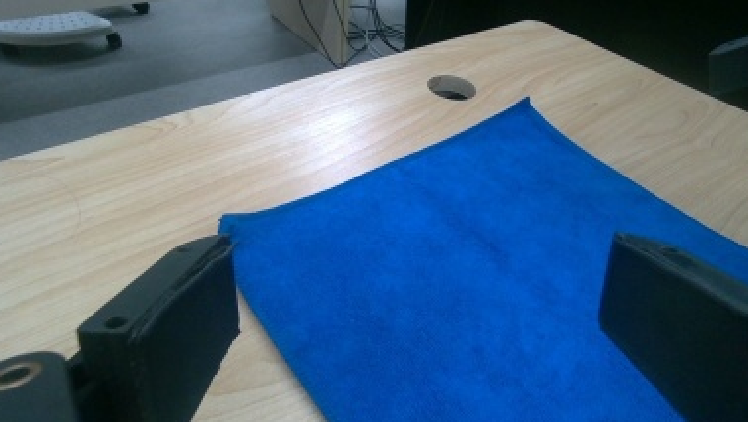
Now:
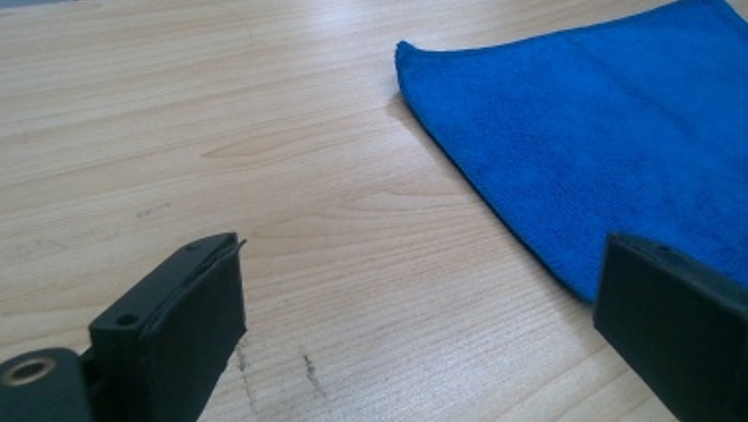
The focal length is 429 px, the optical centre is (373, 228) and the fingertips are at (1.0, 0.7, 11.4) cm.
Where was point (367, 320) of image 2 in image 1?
out of view
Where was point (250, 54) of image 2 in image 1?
[77, 237]
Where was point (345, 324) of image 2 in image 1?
out of view
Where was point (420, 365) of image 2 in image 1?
out of view
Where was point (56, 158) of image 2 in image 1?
out of view
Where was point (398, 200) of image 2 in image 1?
[217, 402]
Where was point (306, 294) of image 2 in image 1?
out of view
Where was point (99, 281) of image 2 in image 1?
out of view
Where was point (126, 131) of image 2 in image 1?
out of view
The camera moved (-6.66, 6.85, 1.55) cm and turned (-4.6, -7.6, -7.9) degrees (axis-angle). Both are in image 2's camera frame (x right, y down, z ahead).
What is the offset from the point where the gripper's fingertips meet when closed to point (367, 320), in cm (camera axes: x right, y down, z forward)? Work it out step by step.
Match in image 1: out of view, so can't triangulate
Depth ~ 15.9 cm
Right of the camera = (x - centre x) * depth / focal length = (367 - 373) * 15.9 / 429 = -0.2 cm
Down from the camera = (y - centre y) * depth / focal length = (320 - 228) * 15.9 / 429 = 3.4 cm
From the fingertips = (right, down, depth) - fingertips = (-0.2, 3.4, 15.9) - (1.0, 0.7, 11.4) = (-1.2, 2.7, 4.5) cm
Between the fingers? no
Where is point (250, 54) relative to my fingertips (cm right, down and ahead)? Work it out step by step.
Match in image 1: (77, 237)
Lens distortion: small
Corrected for the turn = (77, 237) rotated by (4.6, 7.6, 7.9) degrees = (157, 169)
Disparity in y = 169 - 54 = 115 px
Pixels from centre = 169 - 228 = -59 px
Depth = (focal length * move down - pixels from centre * move ahead) / disparity = (429 * 6.85 - (-59) * 1.55) / 115 = (2938.65 - (-91.45)) / 115 = 3030.1 / 115 = 26.3 cm
Right of the camera = (x - centre x) * depth / focal length = (250 - 373) * 26.3 / 429 = -7.5 cm
Down from the camera = (y - centre y) * depth / focal length = (54 - 228) * 26.3 / 429 = -10.7 cm
From the fingertips = (right, down, depth) - fingertips = (-7.5, -10.7, 26.3) - (1.0, 0.7, 11.4) = (-8.5, -11.4, 14.9) cm
Between the fingers? no
